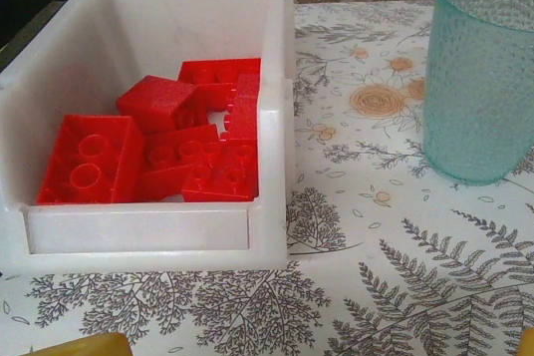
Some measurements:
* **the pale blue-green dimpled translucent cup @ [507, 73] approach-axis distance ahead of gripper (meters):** 0.10
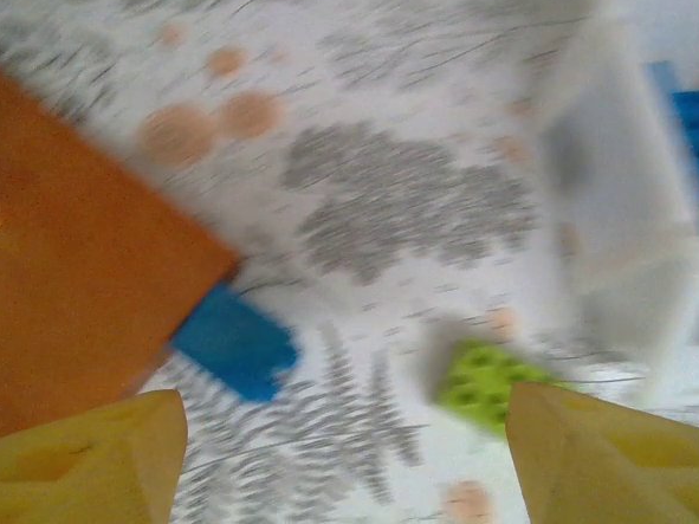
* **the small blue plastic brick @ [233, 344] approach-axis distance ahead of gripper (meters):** 0.07
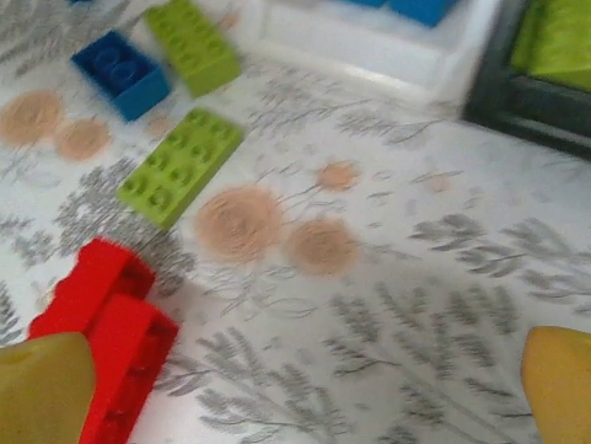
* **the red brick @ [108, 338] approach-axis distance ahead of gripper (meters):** 0.06
